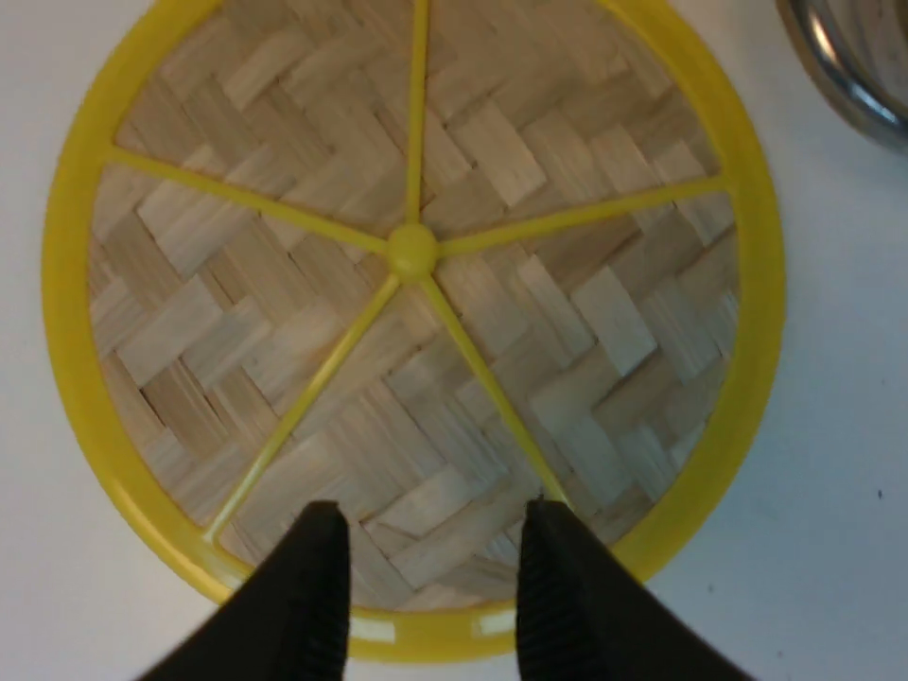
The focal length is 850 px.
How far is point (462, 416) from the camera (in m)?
0.242
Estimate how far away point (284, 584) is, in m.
0.090
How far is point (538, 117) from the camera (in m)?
0.253
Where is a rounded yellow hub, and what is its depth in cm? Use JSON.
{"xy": [412, 249], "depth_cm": 22.8}
